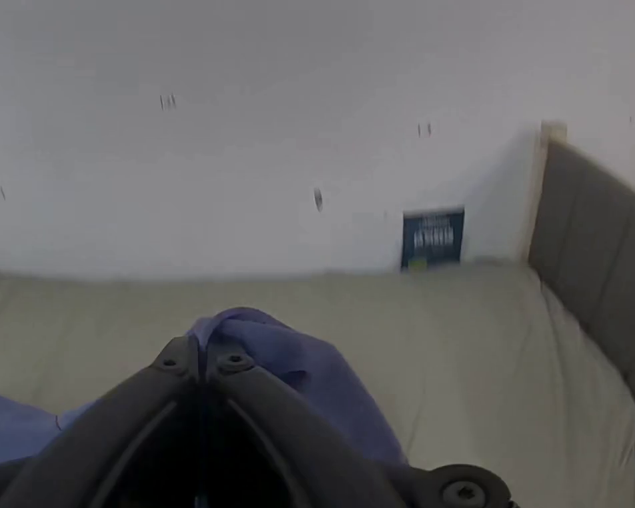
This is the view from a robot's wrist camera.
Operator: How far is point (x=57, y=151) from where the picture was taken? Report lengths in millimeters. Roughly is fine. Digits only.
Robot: 827
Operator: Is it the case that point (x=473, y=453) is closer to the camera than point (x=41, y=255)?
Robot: yep
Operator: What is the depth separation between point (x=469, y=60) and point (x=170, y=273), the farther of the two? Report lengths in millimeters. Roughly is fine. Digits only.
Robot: 244
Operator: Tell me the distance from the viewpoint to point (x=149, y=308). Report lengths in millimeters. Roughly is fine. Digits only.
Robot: 887
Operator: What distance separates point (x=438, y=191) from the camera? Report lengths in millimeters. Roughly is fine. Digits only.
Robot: 977
